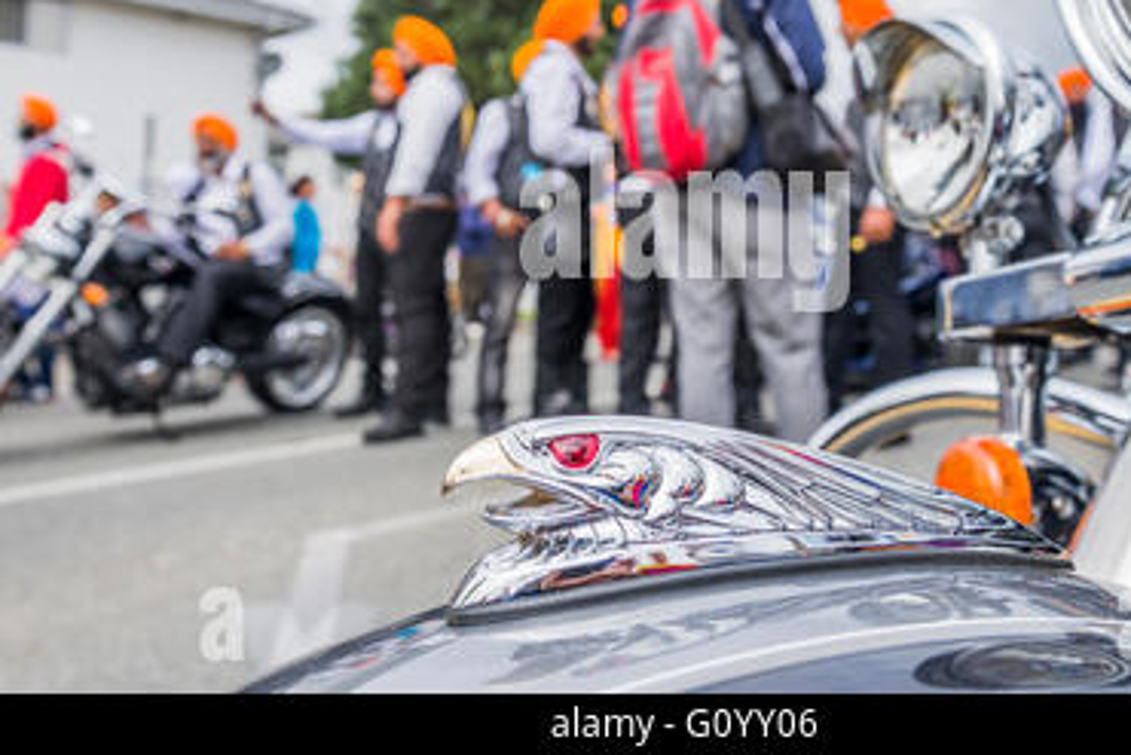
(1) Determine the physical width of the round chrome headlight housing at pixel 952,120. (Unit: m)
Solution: Maybe 0.110 metres.
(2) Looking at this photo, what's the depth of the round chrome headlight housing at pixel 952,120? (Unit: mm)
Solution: Looks like 966 millimetres.
